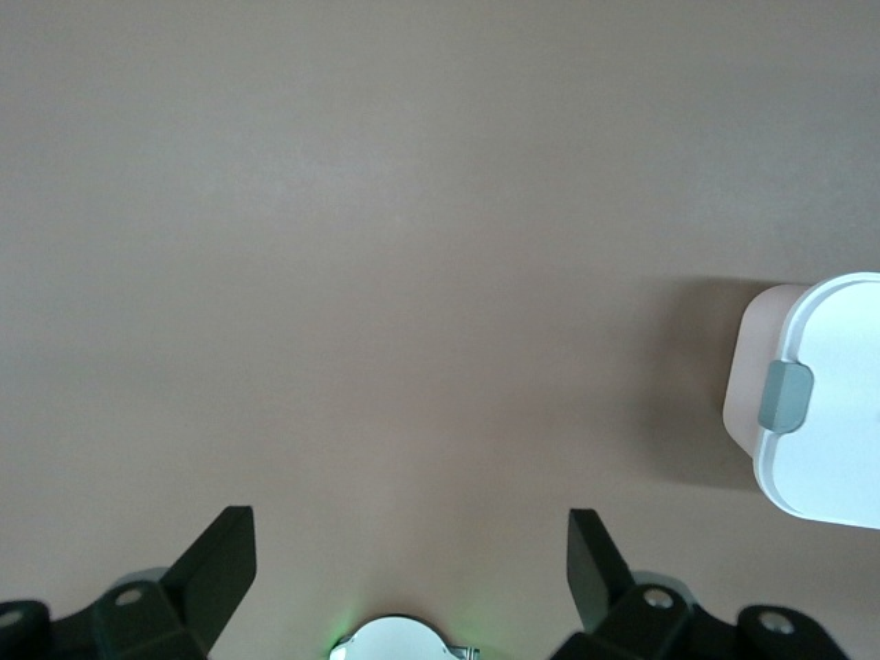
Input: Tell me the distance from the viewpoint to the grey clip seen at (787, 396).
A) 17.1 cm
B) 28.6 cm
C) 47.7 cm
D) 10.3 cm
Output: C
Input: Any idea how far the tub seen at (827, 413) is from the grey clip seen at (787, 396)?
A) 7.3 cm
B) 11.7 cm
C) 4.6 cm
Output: C
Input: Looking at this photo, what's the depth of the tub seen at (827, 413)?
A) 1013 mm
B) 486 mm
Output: B
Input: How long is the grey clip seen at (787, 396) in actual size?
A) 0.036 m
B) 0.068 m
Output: B
